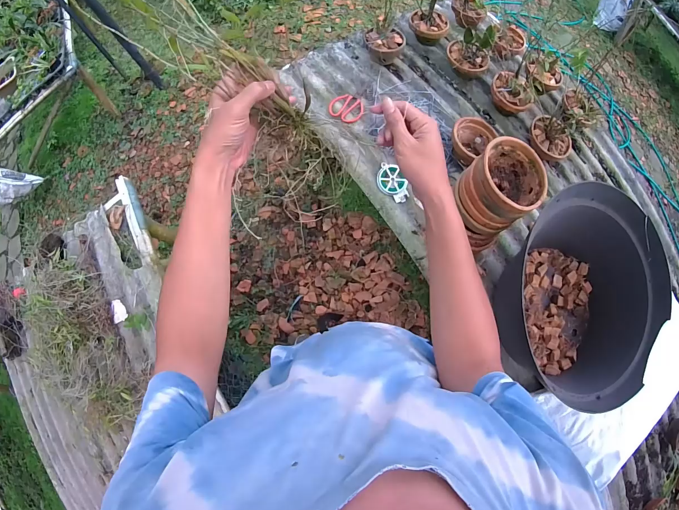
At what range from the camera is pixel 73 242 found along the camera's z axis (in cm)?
96.3

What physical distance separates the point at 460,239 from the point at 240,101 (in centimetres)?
30.7

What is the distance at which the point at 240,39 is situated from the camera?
1.776m

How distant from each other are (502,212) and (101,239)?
116.4cm

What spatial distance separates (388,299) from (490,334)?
1.060 metres

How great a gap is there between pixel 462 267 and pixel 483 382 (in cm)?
14.2

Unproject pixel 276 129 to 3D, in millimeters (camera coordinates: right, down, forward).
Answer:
(-72, -150, 390)

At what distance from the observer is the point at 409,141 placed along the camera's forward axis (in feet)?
1.354

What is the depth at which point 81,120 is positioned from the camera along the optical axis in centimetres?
172.6

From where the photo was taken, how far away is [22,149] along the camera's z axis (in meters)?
1.646

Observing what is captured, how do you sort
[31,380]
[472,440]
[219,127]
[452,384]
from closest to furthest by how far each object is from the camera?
[472,440] < [219,127] < [452,384] < [31,380]

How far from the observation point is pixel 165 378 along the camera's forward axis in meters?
0.304

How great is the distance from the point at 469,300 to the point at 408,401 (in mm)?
181

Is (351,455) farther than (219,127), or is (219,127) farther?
(219,127)

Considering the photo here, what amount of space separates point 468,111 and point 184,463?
1.148m

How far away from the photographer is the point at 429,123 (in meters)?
0.409

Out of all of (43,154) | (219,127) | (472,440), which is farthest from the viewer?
(43,154)

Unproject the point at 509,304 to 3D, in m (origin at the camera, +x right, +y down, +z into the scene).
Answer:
(0.466, 0.131, 0.848)

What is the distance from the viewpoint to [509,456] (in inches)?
8.34

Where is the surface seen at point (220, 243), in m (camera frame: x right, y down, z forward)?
(-0.139, -0.013, 0.389)

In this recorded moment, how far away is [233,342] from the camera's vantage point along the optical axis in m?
1.426

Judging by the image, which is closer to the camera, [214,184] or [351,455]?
[351,455]
